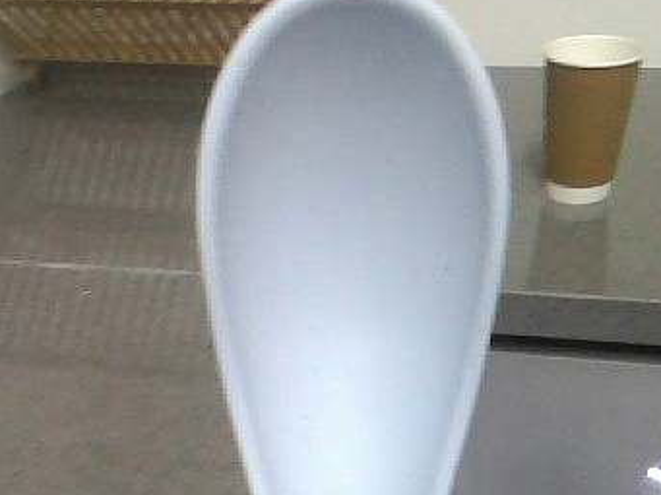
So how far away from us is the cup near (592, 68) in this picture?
roughly 80.5 centimeters

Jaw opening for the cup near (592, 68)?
roughly 7.0 centimeters

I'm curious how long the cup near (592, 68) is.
roughly 14.5 centimeters

